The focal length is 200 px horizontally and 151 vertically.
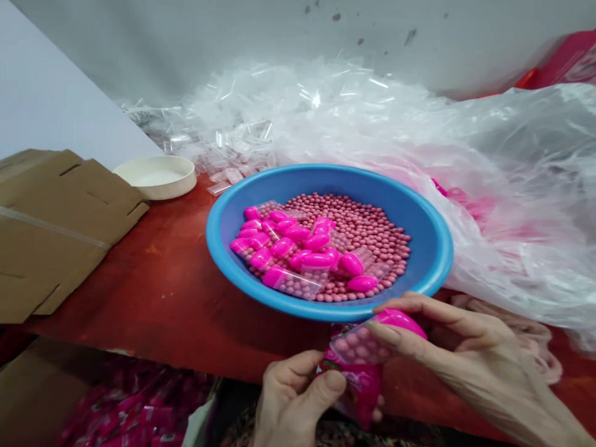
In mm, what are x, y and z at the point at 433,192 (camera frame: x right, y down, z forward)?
(199, -61, 307)

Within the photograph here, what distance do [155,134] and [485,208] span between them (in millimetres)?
839

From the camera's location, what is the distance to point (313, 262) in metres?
0.249

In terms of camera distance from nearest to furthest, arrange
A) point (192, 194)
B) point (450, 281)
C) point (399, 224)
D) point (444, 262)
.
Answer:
point (444, 262)
point (450, 281)
point (399, 224)
point (192, 194)

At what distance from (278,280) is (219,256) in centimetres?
8.3

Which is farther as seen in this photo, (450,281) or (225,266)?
(450,281)

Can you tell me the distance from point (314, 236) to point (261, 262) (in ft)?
0.299

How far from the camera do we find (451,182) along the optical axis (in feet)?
1.355

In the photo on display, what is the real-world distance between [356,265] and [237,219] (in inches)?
8.36

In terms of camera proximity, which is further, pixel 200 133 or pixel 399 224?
pixel 200 133

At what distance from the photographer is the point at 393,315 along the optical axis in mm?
157

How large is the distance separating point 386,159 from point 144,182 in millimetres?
536

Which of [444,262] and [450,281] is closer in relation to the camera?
[444,262]

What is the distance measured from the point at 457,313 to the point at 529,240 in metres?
0.255

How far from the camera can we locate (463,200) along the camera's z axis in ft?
1.340

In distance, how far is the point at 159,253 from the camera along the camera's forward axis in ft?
1.135

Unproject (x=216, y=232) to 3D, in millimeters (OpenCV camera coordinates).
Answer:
(-111, 17, 256)

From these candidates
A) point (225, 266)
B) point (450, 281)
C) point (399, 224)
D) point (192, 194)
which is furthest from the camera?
point (192, 194)

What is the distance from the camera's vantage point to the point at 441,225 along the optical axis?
283mm

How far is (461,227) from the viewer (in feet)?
0.933

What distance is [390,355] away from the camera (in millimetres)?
160

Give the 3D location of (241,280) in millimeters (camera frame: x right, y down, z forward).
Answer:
(-63, 84, 212)

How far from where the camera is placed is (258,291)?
0.207 metres
